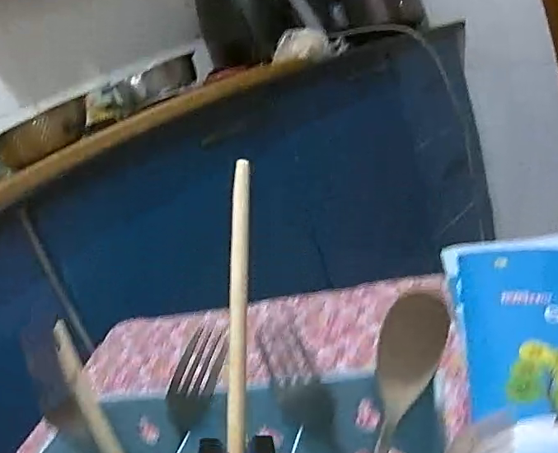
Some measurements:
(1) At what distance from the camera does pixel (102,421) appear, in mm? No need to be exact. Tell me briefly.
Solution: The estimated depth of pixel (102,421) from the camera is 250 millimetres.
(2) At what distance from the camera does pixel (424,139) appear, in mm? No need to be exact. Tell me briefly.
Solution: The estimated depth of pixel (424,139) from the camera is 1226 millimetres.
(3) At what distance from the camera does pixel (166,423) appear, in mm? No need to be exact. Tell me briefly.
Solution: The estimated depth of pixel (166,423) from the camera is 249 millimetres.
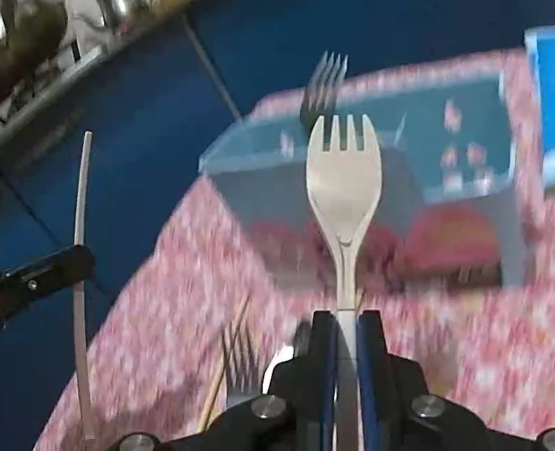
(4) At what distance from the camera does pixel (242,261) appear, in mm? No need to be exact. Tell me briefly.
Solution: The estimated depth of pixel (242,261) from the camera is 403 millimetres.
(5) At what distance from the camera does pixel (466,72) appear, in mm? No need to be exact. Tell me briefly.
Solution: The estimated depth of pixel (466,72) from the camera is 435 millimetres.
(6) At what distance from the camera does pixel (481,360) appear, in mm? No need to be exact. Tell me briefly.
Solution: The estimated depth of pixel (481,360) from the camera is 204 millimetres.
